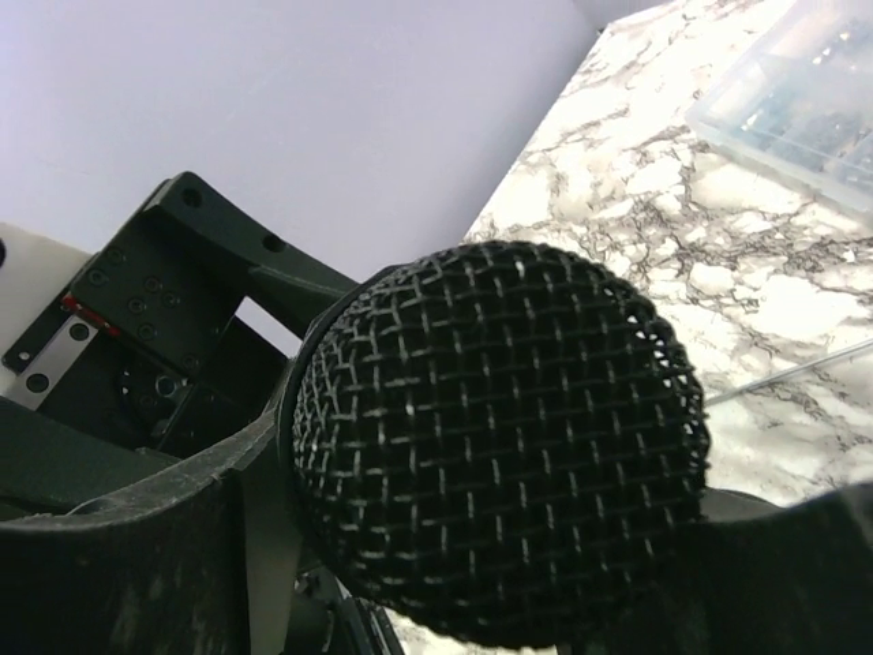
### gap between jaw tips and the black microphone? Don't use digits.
seventy-six millimetres

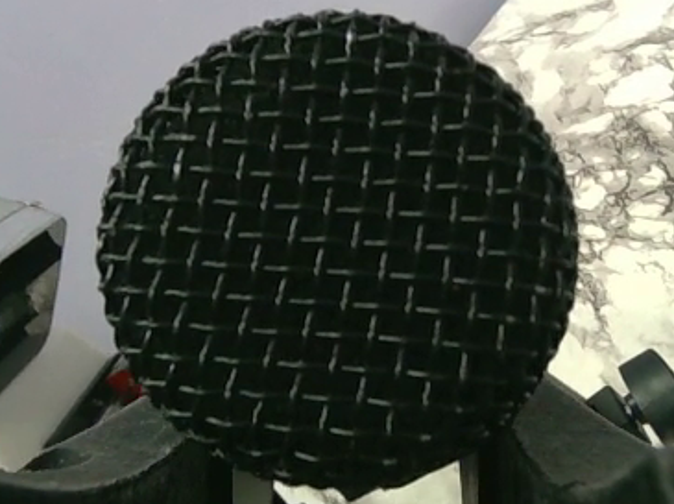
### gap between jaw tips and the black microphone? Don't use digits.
seventy-three millimetres

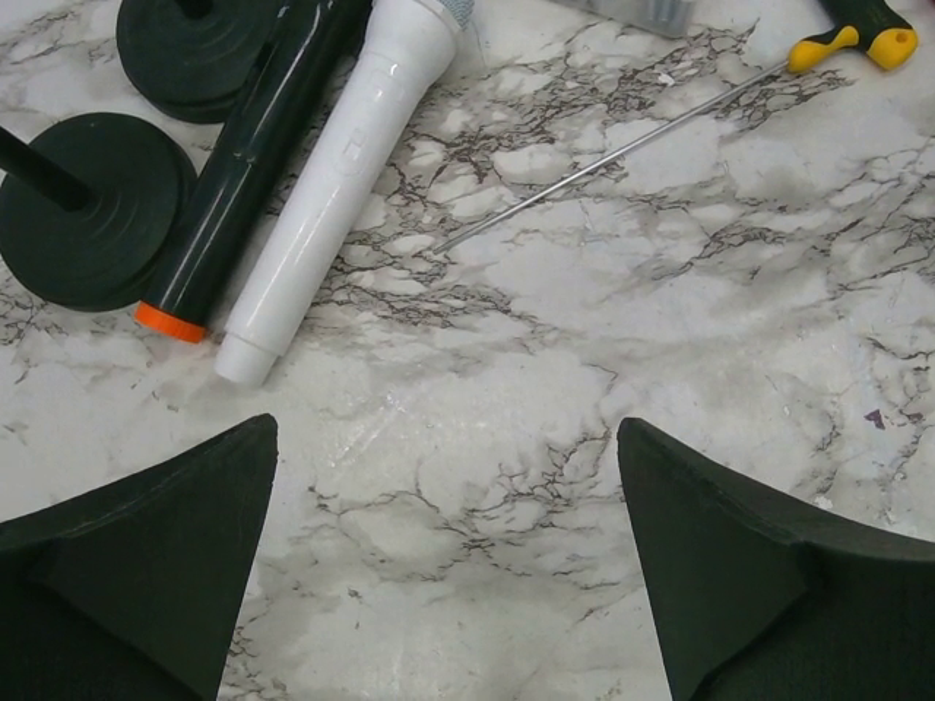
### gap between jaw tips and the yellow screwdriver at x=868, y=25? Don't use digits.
two hundred ninety-nine millimetres

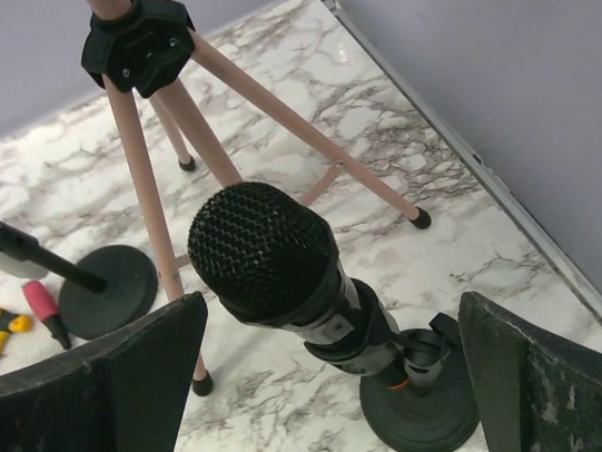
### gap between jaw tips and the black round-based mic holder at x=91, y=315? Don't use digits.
four hundred nineteen millimetres

